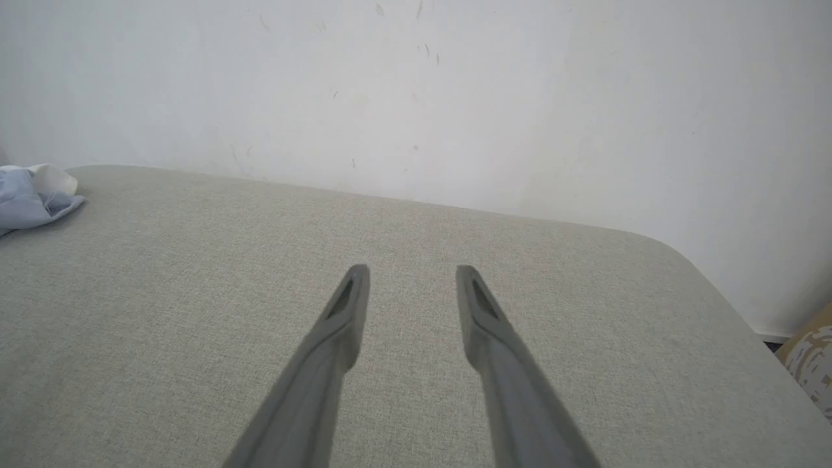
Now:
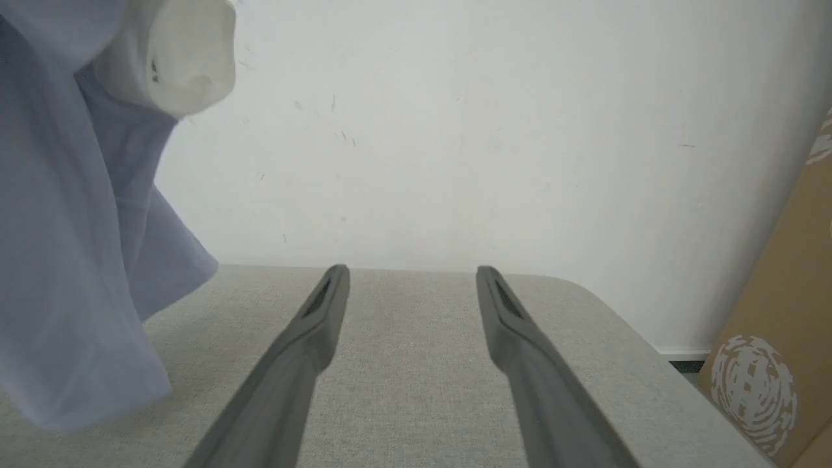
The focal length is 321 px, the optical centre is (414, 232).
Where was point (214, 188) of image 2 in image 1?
[286, 104]
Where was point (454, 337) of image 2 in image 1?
[539, 290]
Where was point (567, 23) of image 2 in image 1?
out of view
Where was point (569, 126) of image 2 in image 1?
[703, 57]
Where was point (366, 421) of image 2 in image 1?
[453, 367]
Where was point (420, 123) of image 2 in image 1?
[518, 41]
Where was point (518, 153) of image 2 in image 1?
[630, 87]
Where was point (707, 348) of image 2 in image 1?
[788, 332]
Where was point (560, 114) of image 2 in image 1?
[695, 41]
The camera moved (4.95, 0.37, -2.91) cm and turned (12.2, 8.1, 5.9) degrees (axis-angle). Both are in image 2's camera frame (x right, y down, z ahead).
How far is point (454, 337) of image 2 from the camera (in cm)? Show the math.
In image 1: (539, 290)
Lens distortion: small
With the camera's turn undone = (539, 290) rotated by (-12.2, -8.1, -5.9) degrees = (503, 349)
Shift in x = 503 - 454 = 49 px
Pixels from centre = 503 - 414 = 89 px
Depth = (focal length · move right - pixels from centre · move ahead) / shift = (321 · 4.95 - 89 · (-2.91)) / 49 = (1588.95 - (-258.99)) / 49 = 1847.94 / 49 = 37.7 cm
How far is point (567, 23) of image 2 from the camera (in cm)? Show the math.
In image 1: out of view, so can't triangulate
Depth by eye ≈ 53.0 cm
